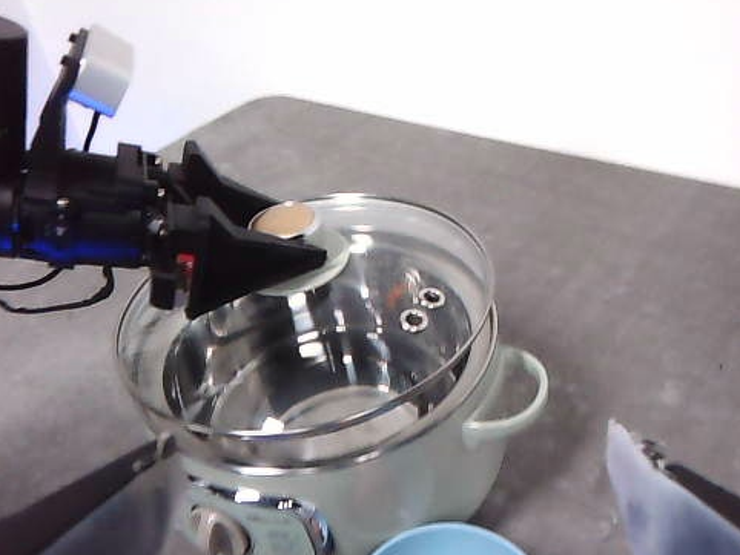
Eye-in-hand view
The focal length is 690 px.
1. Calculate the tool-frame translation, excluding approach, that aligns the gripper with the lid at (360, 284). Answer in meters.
Left 0.030 meters; down 0.091 meters
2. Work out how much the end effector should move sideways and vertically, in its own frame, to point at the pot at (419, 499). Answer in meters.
Right 0.012 meters; down 0.171 meters
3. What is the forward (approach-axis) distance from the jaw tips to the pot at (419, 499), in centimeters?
Roughly 22.3 centimeters
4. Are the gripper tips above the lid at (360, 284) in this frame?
No
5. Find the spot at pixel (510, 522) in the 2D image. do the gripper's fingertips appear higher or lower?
Higher
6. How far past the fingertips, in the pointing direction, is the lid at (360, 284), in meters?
Roughly 0.380 meters
